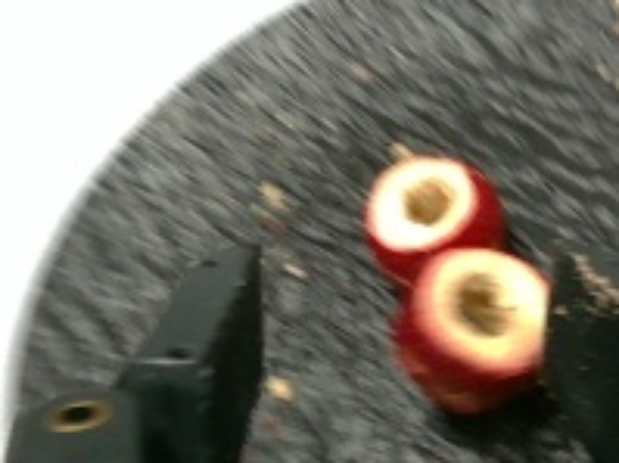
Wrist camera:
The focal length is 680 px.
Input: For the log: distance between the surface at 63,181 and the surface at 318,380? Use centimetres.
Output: 15.7 cm
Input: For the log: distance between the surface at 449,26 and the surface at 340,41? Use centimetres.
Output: 3.4 cm
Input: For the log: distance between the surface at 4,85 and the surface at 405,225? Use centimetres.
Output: 26.6 cm
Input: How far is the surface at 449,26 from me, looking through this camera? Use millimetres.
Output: Around 197 mm.
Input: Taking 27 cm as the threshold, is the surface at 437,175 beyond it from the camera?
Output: no
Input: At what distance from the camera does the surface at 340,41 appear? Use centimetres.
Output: 21.1 cm from the camera.
